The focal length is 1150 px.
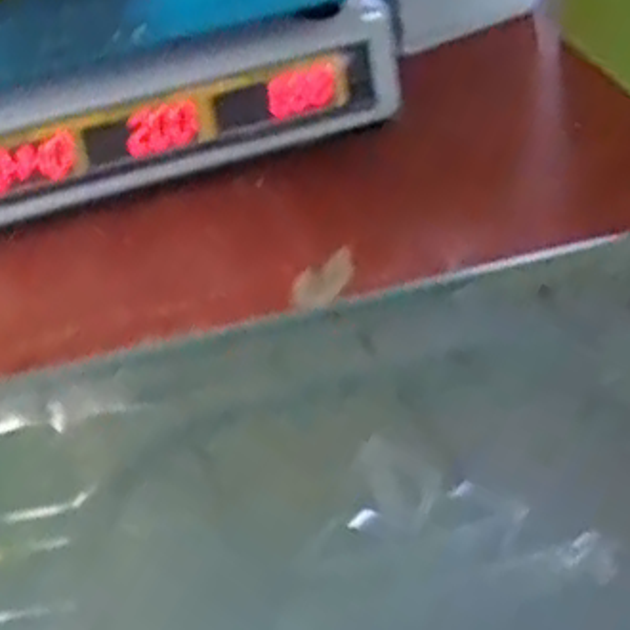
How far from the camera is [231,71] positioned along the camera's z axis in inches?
25.12

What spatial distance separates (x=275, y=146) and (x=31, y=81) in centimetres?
15.3

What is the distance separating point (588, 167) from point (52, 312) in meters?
0.333

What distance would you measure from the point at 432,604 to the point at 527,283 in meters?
0.148

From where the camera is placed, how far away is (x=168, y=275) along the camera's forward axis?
0.635m

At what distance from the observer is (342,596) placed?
1.234 ft

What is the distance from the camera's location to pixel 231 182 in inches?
26.83

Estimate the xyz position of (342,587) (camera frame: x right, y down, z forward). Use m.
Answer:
(0.009, 0.088, 0.378)

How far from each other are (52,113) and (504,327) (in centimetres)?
28.6

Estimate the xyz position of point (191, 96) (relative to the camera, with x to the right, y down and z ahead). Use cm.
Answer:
(-6.9, -12.2, 63.5)

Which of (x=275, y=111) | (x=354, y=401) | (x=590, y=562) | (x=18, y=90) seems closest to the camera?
(x=590, y=562)

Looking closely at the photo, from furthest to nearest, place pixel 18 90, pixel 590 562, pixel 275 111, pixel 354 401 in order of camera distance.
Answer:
pixel 275 111 → pixel 18 90 → pixel 354 401 → pixel 590 562

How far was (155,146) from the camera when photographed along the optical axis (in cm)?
64.1

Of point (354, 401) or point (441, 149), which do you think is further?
point (441, 149)

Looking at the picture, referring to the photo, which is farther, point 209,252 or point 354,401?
point 209,252

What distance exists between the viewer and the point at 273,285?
62.7 centimetres

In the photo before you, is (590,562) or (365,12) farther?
(365,12)

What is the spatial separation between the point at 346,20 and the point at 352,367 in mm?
281

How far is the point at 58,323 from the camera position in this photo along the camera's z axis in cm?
59.6

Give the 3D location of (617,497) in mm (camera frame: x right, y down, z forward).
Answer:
(103, 62, 403)

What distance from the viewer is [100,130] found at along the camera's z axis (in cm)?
63.6

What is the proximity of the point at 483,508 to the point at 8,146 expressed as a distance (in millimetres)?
343

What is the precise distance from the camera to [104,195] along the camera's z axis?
0.642m
